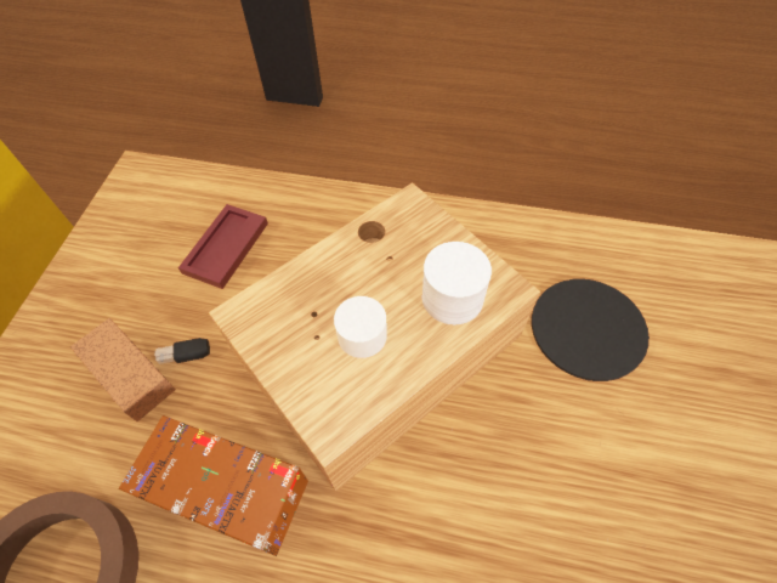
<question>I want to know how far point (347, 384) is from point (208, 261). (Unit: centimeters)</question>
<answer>21.7 cm.</answer>
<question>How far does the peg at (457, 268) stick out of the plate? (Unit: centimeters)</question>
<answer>3.8 cm.</answer>
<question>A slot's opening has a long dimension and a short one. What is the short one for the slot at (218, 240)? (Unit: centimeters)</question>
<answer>2.3 cm.</answer>
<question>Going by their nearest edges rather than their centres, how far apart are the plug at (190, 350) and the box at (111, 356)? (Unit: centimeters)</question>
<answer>0.3 cm.</answer>
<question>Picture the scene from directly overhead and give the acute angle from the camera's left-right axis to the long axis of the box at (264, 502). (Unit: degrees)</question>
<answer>20°.</answer>
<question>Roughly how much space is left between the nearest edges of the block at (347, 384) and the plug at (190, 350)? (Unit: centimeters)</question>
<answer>2.0 cm.</answer>
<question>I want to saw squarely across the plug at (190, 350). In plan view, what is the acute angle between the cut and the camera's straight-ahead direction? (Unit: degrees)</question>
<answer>12°.</answer>
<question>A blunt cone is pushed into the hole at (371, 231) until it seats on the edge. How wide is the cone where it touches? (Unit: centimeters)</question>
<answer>2.2 cm.</answer>
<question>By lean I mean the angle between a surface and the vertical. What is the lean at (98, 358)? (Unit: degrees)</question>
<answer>90°.</answer>
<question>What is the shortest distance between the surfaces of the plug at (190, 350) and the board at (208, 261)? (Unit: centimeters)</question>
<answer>5.4 cm.</answer>
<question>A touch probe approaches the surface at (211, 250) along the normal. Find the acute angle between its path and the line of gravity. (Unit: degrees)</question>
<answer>0°.</answer>
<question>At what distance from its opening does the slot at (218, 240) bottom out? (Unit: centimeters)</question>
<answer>0.5 cm.</answer>
